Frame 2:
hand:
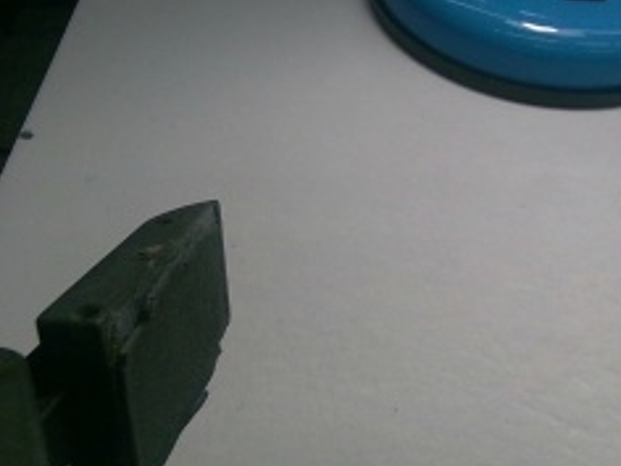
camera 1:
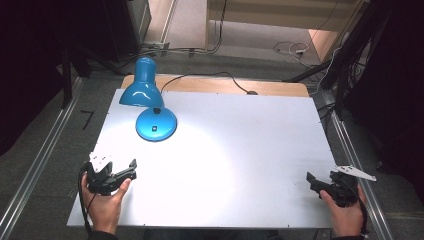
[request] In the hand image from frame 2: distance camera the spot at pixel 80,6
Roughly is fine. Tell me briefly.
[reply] Close to 9 inches.
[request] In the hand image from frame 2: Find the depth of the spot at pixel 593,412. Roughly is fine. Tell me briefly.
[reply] The depth is 5 inches.
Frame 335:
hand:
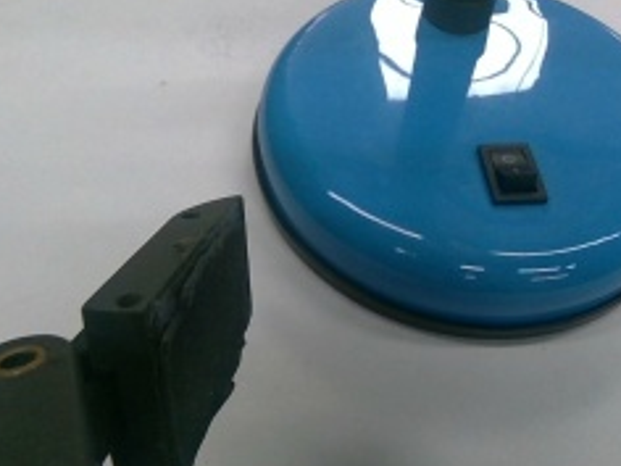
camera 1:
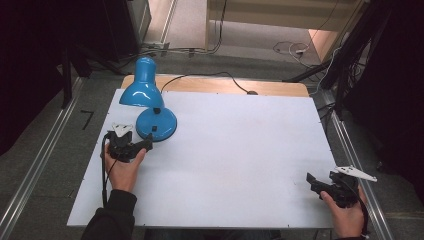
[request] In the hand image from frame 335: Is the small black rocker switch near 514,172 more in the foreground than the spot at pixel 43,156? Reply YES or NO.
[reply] YES
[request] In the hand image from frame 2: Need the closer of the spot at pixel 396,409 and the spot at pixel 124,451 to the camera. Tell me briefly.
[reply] The spot at pixel 124,451 is the nearer one.
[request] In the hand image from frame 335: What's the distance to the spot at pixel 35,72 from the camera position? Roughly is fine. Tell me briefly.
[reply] 9 inches, roughly.
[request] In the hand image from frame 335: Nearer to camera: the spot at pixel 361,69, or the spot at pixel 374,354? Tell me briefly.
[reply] The spot at pixel 374,354.
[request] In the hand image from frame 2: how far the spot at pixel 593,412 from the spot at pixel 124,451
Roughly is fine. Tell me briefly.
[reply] Around 4 inches.
